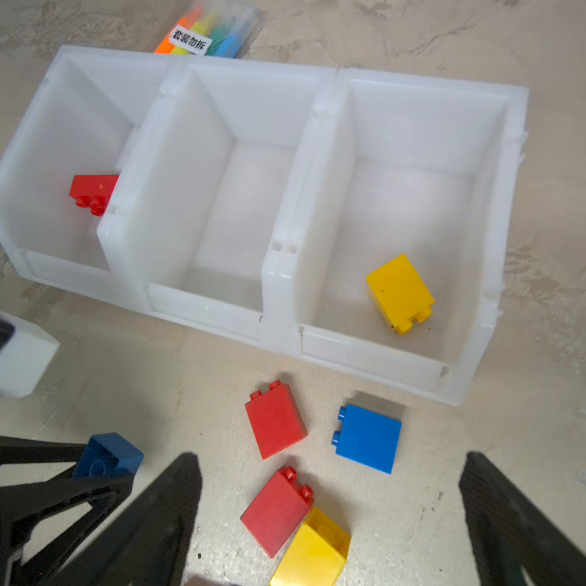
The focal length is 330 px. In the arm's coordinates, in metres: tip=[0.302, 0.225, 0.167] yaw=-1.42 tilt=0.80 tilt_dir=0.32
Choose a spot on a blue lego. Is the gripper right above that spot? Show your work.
Blue lego: pixel (367, 438)
Spot straight below the gripper: (362, 436)
Offset right in the image ≈ 0.004 m
Offset up in the image ≈ -0.002 m
Image right, in the arm's axes = (cos(yaw), sin(yaw)) = (cos(-1.42), sin(-1.42)) = (0.150, -0.989)
Image up, in the arm's axes = (-sin(yaw), cos(yaw)) = (0.989, 0.150)
Move = offset right · image right + offset up · image up = 0.004 · (0.150, -0.989) + (-0.002) · (0.989, 0.150) = (-0.001, -0.004) m
New position = tip + move = (0.302, 0.225) + (-0.001, -0.004) = (0.301, 0.221) m
Distance to move = √((-0.001)² + (-0.004)²) = 0.004 m
Lined up (within 0.02 m)? 0.004 < 0.02, so yes
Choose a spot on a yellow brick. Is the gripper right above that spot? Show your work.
Yellow brick: pixel (400, 294)
Spot straight below the gripper: (362, 436)
Offset right in the image ≈ 0.031 m
Offset up in the image ≈ 0.084 m
Image right, in the arm's axes = (cos(yaw), sin(yaw)) = (cos(-1.42), sin(-1.42)) = (0.150, -0.989)
Image up, in the arm's axes = (-sin(yaw), cos(yaw)) = (0.989, 0.150)
Move = offset right · image right + offset up · image up = 0.031 · (0.150, -0.989) + 0.084 · (0.989, 0.150) = (0.088, -0.018) m
New position = tip + move = (0.302, 0.225) + (0.088, -0.018) = (0.390, 0.207) m
Distance to move = √(0.088² + (-0.018)²) = 0.090 m
Lined up (within 0.02 m)? 0.090 ≥ 0.02, so no
